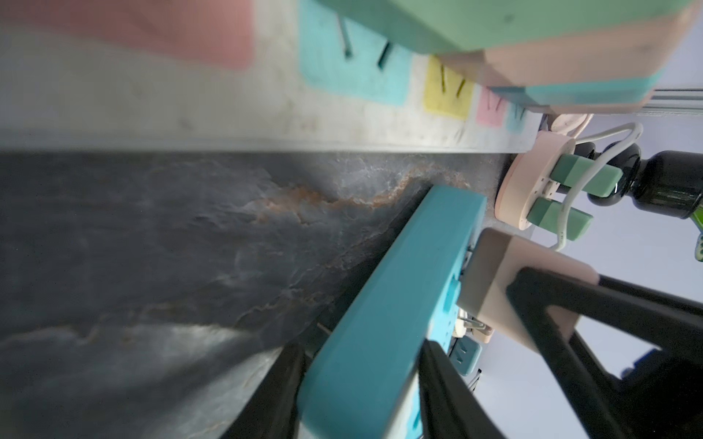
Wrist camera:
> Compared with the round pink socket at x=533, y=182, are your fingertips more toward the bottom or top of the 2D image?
Bottom.
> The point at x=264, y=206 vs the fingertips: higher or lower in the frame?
Higher.
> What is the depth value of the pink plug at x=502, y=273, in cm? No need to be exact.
11
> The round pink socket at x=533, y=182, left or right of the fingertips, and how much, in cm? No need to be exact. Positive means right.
+17
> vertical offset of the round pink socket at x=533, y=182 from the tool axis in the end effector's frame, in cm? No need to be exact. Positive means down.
-1
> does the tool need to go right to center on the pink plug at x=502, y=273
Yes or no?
Yes.
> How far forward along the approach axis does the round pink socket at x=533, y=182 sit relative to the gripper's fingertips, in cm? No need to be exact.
16
